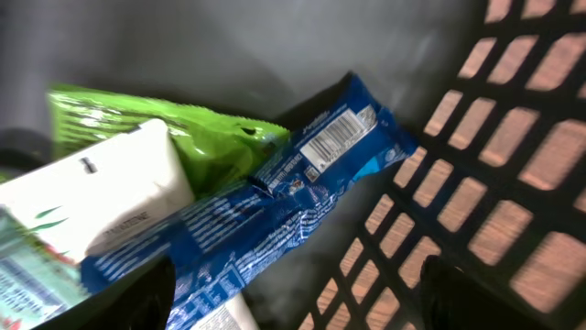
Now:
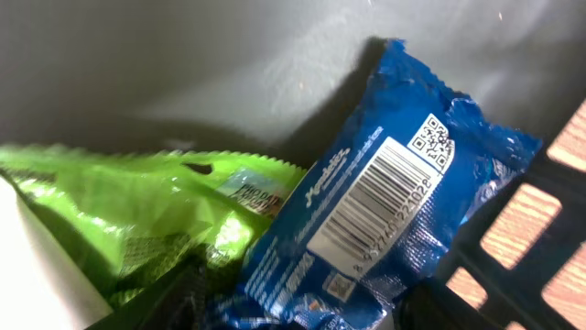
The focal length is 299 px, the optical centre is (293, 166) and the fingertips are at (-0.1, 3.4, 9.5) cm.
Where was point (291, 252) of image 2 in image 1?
[290, 152]
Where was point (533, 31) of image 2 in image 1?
[420, 67]
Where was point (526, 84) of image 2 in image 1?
[418, 95]
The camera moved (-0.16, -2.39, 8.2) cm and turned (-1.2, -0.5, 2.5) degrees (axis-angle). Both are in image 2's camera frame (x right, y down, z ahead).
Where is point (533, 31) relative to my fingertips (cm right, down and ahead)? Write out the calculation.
In image 1: (420, 67)
Lens distortion: small
Without the rotation = (420, 67) rotated by (1.2, 0.5, -2.5) degrees = (419, 54)
Parallax in x = 419 - 533 = -114 px
Pixels from centre = 419 - 293 = 126 px
Depth = (focal length * move right - pixels from centre * move ahead) / parallax = (299 * (-0.16) - 126 * 8.2) / (-114) = (-47.84 - 1033.2) / (-114) = -1081.04 / (-114) = 9.5 cm
Right of the camera = (x - centre x) * depth / focal length = (533 - 293) * 9.5 / 299 = 7.6 cm
Down from the camera = (y - centre y) * depth / focal length = (31 - 166) * 9.5 / 299 = -4.3 cm
From the fingertips = (right, down, depth) - fingertips = (7.6, -4.3, 9.5) - (-0.1, 3.4, 9.5) = (7.7, -7.7, 0.0) cm
Between the fingers? no
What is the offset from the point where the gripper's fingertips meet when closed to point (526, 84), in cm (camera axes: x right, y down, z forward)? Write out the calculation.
In image 1: (418, 95)
Lens distortion: small
Without the rotation = (418, 95) rotated by (1.2, 0.5, -2.5) degrees = (418, 83)
Parallax in x = 418 - 526 = -108 px
Pixels from centre = 418 - 293 = 125 px
Depth = (focal length * move right - pixels from centre * move ahead) / parallax = (299 * (-0.16) - 125 * 8.2) / (-108) = (-47.84 - 1025) / (-108) = -1072.84 / (-108) = 9.9 cm
Right of the camera: about 7.9 cm
Down from the camera: about -2.7 cm
From the fingertips = (right, down, depth) - fingertips = (7.9, -2.7, 9.9) - (-0.1, 3.4, 9.5) = (8.0, -6.1, 0.4) cm
Between the fingers? no
